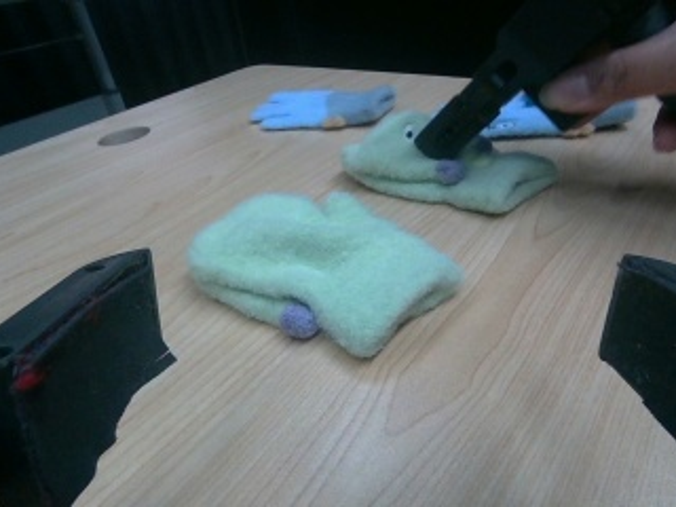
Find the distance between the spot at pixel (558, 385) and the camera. roughly 0.153 m
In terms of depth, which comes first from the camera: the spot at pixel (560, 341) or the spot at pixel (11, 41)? the spot at pixel (560, 341)
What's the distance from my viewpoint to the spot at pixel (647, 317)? roughly 0.079 m
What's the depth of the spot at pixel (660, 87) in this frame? roughly 0.185 m
